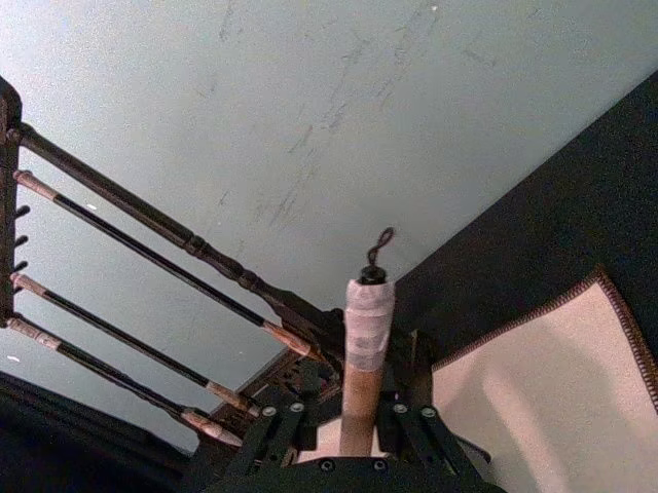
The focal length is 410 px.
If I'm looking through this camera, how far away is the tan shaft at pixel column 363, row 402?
Close to 13.8 centimeters.
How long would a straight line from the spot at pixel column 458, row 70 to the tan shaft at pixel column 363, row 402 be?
28.2 centimeters or so.
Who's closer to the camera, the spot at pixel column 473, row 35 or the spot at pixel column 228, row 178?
The spot at pixel column 473, row 35 is in front.
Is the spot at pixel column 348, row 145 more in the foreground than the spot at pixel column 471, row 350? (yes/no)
No
